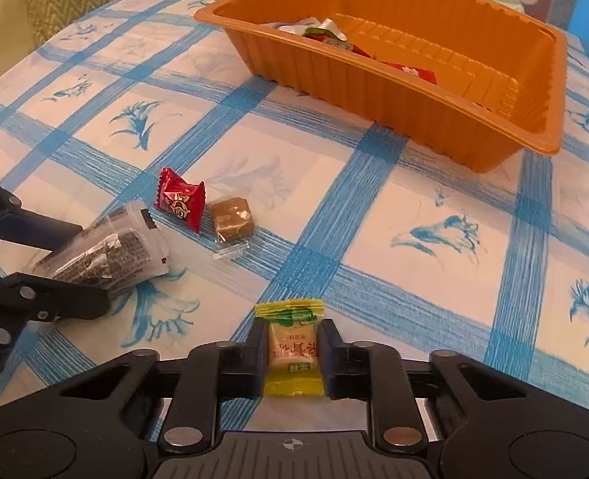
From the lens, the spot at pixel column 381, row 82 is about 22 cm away.
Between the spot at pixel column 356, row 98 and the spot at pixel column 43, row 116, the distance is 28 cm.
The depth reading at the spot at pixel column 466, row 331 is 17 cm.
